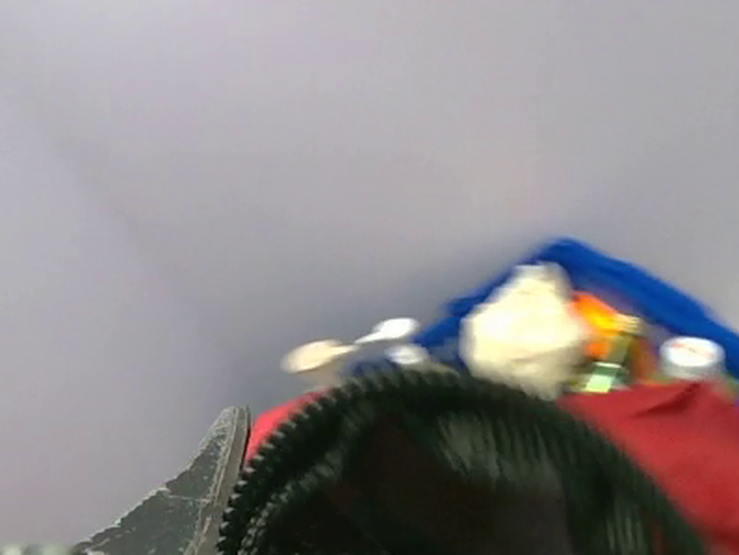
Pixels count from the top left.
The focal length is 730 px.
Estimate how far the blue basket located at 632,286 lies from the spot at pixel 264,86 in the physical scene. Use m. about 0.381 metres
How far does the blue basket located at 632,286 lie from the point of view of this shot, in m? about 0.692 metres
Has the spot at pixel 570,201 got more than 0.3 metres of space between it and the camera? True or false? true
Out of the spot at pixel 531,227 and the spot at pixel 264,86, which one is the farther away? the spot at pixel 531,227
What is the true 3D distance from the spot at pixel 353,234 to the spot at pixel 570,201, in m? about 0.219 metres
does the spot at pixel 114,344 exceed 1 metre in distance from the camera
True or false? false
